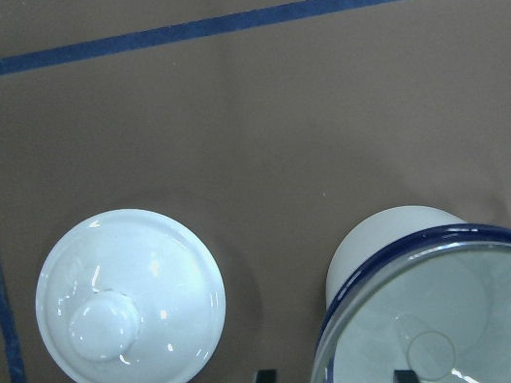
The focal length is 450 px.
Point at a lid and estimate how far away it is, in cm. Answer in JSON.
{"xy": [131, 295], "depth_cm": 24.0}
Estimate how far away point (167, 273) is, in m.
0.246
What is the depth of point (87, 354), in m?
0.218
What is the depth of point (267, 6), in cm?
25.8
